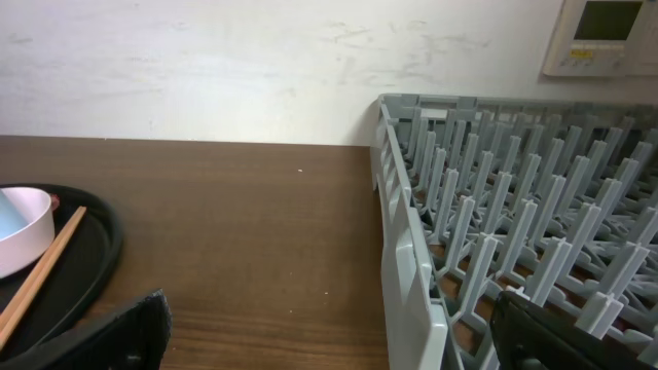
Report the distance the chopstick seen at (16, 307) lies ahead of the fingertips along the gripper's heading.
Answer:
Approx. 135 millimeters
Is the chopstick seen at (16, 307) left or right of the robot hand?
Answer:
Left
